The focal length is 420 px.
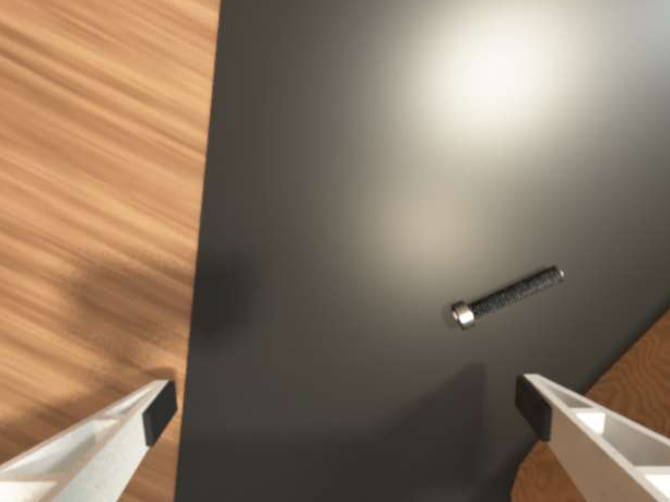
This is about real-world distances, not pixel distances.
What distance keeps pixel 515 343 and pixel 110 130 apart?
0.506 feet

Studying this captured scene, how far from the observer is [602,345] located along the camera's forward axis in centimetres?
14.4

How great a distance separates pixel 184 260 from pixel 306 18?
88 mm

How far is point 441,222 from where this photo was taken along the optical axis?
5.43 inches

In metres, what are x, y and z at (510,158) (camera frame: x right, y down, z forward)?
(0.057, -0.030, 0.134)

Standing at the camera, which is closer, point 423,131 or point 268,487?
point 423,131

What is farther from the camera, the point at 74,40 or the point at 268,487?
the point at 268,487

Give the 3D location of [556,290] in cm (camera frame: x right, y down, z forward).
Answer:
(7.5, 1.3, 14.1)

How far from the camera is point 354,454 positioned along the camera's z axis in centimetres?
15.3

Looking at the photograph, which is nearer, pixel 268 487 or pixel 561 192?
pixel 561 192

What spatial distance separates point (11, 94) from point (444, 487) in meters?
0.203

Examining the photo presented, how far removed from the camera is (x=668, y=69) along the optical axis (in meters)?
0.129

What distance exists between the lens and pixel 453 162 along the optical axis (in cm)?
13.5

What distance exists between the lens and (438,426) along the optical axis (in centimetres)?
15.0

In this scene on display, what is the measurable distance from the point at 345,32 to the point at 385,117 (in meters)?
0.028

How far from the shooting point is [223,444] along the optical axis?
0.153 metres

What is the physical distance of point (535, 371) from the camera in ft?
0.480
